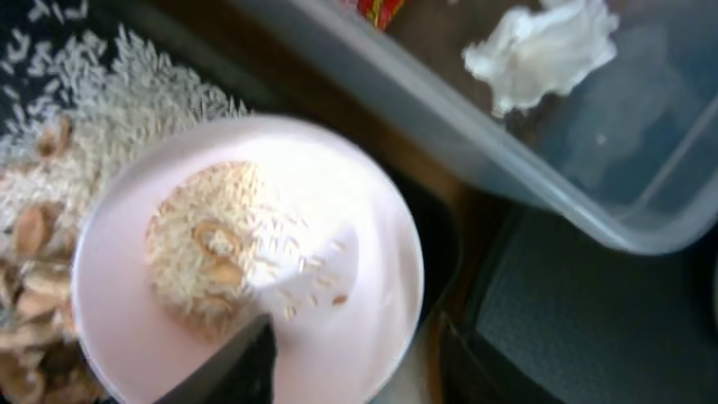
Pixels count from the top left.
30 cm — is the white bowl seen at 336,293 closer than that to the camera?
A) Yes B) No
A)
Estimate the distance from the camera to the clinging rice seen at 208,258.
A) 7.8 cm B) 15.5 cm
B)
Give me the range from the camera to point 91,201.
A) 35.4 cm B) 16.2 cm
B)
